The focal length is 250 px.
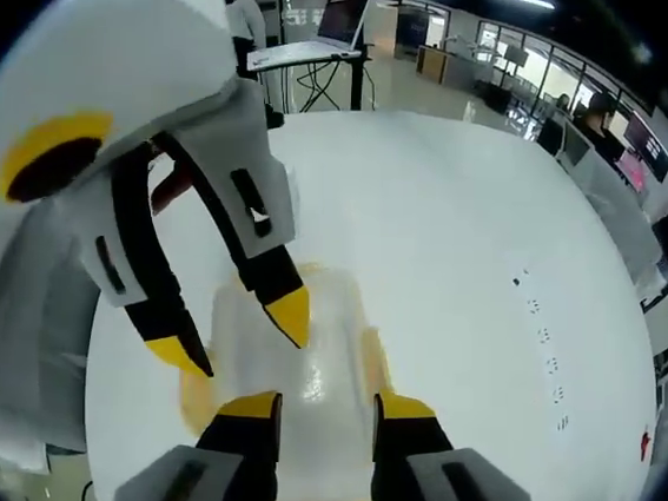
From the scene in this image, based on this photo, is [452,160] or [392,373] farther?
[452,160]

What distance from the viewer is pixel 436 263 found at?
0.902 feet

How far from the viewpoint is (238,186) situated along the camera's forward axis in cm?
8.1

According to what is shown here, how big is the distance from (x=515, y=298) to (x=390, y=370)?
19.1 centimetres

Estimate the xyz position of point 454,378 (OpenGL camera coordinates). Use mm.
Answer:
(118, -121, -196)

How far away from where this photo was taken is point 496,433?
0.156 metres

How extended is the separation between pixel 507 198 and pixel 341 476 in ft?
1.575

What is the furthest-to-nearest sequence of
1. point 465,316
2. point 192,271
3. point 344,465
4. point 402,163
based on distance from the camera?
point 402,163
point 192,271
point 465,316
point 344,465

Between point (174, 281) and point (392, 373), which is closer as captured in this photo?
point (174, 281)

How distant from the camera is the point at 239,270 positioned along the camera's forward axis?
9.8 cm

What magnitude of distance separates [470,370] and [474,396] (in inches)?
1.09

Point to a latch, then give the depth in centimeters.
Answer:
[370, 351], 21.4 centimeters

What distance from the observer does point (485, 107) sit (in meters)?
2.909

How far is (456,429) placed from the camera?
0.165m

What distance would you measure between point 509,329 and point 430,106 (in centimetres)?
308.2

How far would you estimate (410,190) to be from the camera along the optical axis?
35.3 cm

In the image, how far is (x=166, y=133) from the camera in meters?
0.061

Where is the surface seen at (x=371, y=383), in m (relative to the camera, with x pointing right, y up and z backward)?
(0.035, -0.117, -0.196)
